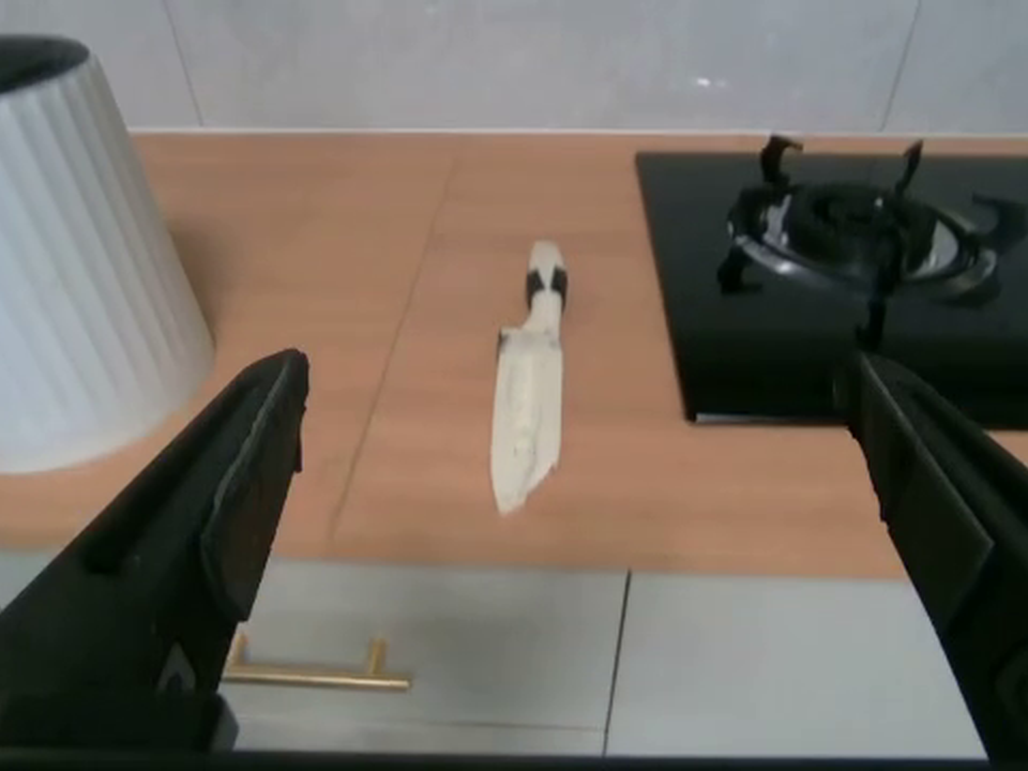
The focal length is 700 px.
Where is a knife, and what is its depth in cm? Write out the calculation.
Location: (527, 397)
Edges: (496, 375), (562, 378)
Span in the image = √((562 - 496)² + (378 - 375)²) = 66 px
True span ≈ 4.1 cm
Distance from the camera = focal length × true span / span in the image = 700 × 4.1 / 66 = 43.5 cm
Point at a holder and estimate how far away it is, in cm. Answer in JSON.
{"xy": [16, 255], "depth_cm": 34.4}
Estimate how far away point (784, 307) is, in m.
0.49
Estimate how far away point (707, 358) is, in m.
0.46
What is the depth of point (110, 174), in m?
0.37
